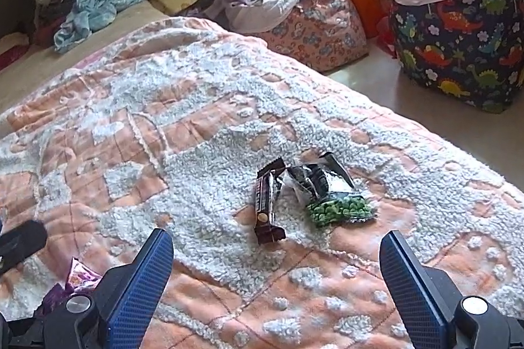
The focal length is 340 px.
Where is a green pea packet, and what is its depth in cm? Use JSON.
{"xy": [323, 186], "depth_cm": 26.4}
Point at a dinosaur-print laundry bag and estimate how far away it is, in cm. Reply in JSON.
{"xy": [466, 48], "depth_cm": 90.6}
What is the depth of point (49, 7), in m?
1.196
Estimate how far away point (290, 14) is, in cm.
123.8
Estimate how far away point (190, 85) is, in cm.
45.4
